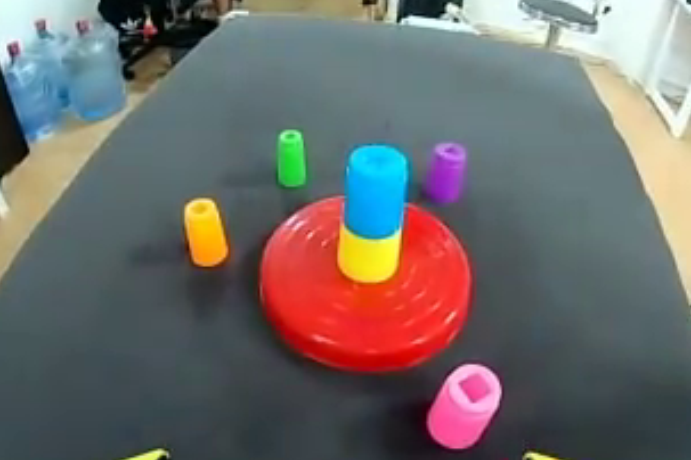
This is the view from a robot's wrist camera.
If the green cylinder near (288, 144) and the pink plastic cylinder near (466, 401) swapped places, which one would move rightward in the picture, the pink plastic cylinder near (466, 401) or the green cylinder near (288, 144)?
The green cylinder.

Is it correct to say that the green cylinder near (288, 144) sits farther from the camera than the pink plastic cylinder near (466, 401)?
Yes.

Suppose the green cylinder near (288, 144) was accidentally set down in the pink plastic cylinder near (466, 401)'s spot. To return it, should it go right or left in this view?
Left.

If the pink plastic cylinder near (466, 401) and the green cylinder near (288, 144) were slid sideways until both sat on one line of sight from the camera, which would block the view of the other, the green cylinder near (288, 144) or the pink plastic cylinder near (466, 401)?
The pink plastic cylinder.

